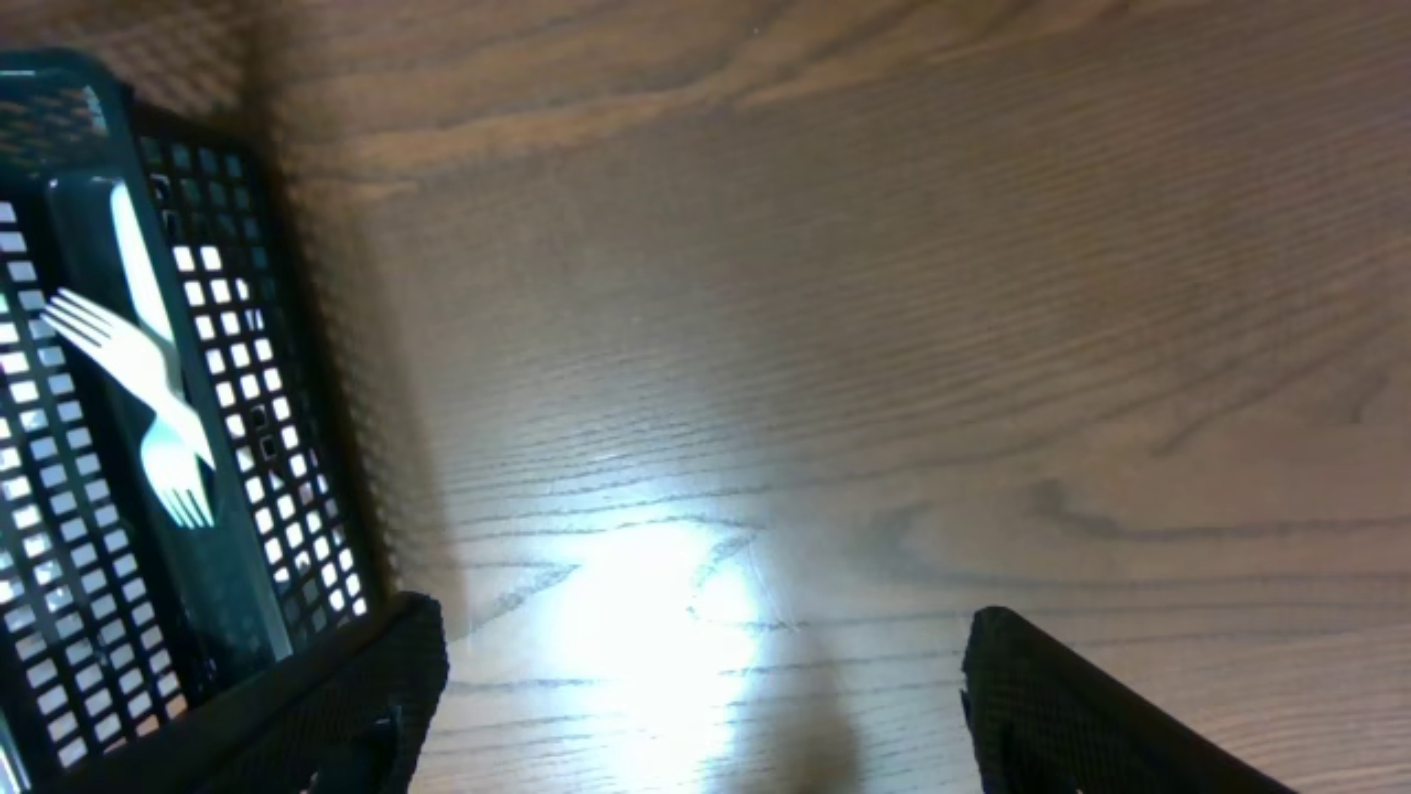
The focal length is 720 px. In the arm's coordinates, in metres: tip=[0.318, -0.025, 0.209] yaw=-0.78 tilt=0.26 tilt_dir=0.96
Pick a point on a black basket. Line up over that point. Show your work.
Black basket: pixel (155, 607)
Spot straight below the gripper: (724, 385)
Gap right in the picture ≈ -0.266 m
Gap up in the picture ≈ -0.107 m
Picture right, in the arm's axes = (cos(yaw), sin(yaw)) = (cos(-0.78), sin(-0.78)) = (0.711, -0.703)
Picture up, in the arm's axes = (-sin(yaw), cos(yaw)) = (0.703, 0.711)
Move = gap right × picture right + gap up × picture up = -0.266 × (0.711, -0.703) + (-0.107) × (0.703, 0.711) = (-0.264, 0.111) m
Goal = tip + move = (0.318, -0.025) + (-0.264, 0.111) = (0.054, 0.086) m
Distance to move = √((-0.264)² + 0.111²) = 0.286 m
Lined up before the move (within 0.02 m)? 0.286 ≥ 0.02, so no
